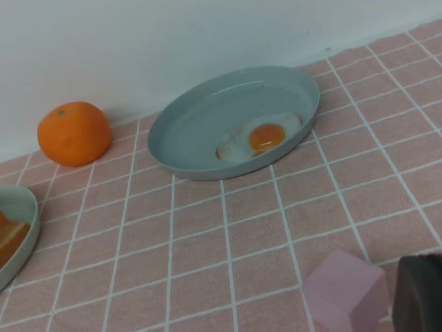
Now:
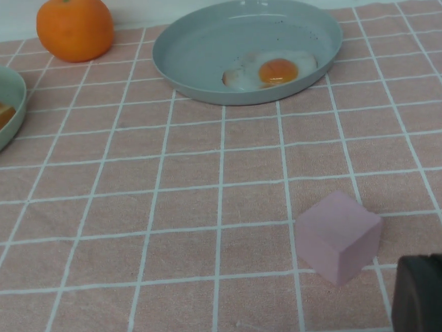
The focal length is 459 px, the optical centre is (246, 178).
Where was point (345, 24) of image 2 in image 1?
[321, 76]
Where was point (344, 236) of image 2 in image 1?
[350, 295]
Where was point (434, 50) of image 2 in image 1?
[410, 83]
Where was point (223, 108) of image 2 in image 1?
[221, 183]
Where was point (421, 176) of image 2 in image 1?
[420, 214]
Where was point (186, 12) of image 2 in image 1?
[173, 97]
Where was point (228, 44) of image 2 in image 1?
[217, 118]
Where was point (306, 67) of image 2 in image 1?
[291, 127]
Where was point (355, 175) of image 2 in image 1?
[356, 225]
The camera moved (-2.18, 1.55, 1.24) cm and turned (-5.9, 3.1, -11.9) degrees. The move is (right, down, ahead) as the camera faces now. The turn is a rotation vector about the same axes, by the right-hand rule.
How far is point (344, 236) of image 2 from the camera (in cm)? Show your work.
In image 1: (350, 295)
Lens distortion: small
Corrected for the turn = (350, 295) rotated by (5.9, -3.1, 11.9) degrees = (302, 261)
Disparity in x = 302 - 344 = -42 px
Pixels from centre = 302 - 246 = 56 px
Depth = (focal length * move right - pixels from centre * move ahead) / disparity = (459 * (-2.18) - 56 * 1.24) / (-42) = (-1000.62 - 69.44) / (-42) = -1070.06 / (-42) = 25.5 cm
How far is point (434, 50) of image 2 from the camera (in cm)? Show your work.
In image 1: (410, 83)
Lens distortion: small
Corrected for the turn = (410, 83) rotated by (5.9, -3.1, 11.9) degrees = (407, 69)
Disparity in x = 407 - 434 = -27 px
Pixels from centre = 407 - 246 = 161 px
Depth = (focal length * move right - pixels from centre * move ahead) / disparity = (459 * (-2.18) - 161 * 1.24) / (-27) = (-1000.62 - 199.64) / (-27) = -1200.26 / (-27) = 44.5 cm
